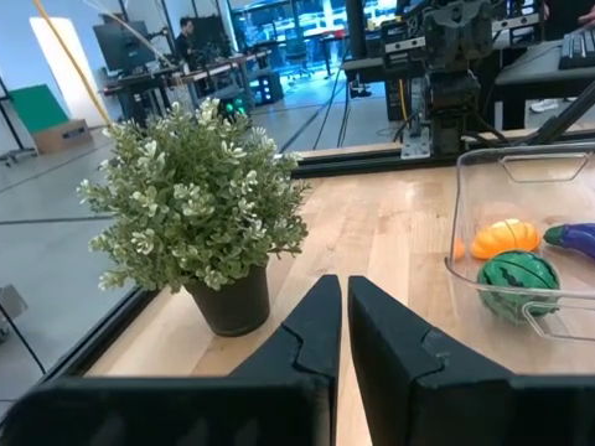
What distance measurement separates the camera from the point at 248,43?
4.864 meters

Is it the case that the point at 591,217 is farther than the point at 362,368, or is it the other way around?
the point at 591,217

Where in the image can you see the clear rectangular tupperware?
(567, 236)

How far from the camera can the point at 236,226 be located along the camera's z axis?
0.299 meters

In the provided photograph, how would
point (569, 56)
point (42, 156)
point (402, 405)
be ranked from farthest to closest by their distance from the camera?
point (42, 156) > point (569, 56) > point (402, 405)

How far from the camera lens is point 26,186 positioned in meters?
4.643

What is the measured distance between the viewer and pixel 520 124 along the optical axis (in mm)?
1005

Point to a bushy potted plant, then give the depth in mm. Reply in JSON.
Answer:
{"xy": [197, 205], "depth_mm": 283}

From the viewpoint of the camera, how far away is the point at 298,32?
15.517 feet

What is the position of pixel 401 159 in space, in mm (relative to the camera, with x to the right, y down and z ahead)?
(186, -115, 717)

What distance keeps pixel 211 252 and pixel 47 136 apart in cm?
611.6

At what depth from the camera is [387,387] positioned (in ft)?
0.234

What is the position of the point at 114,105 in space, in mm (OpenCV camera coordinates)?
(-1846, -1183, 4097)

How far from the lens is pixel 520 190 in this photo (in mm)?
535

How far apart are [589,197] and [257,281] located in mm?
441

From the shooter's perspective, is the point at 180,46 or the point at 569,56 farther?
the point at 180,46

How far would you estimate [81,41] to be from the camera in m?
4.201

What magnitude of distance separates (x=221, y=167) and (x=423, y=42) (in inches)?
13.55

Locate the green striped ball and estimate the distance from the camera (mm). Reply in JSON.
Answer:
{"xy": [520, 281], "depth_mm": 314}

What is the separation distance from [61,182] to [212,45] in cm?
232.3
